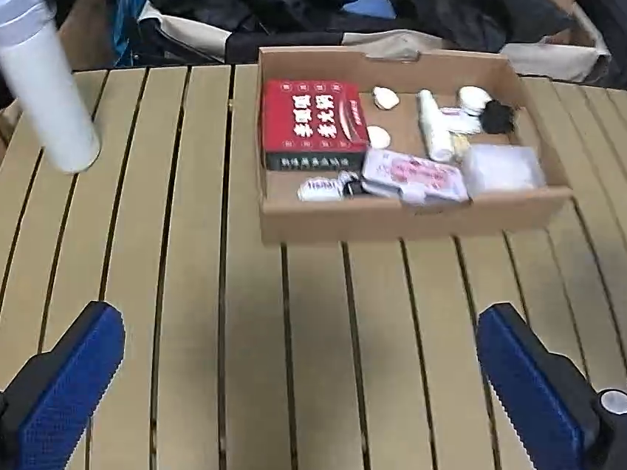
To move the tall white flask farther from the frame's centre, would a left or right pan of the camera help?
Right.
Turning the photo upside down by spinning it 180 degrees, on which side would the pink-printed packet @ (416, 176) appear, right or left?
Left.
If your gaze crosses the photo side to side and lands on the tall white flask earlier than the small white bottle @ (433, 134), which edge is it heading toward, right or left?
Right.
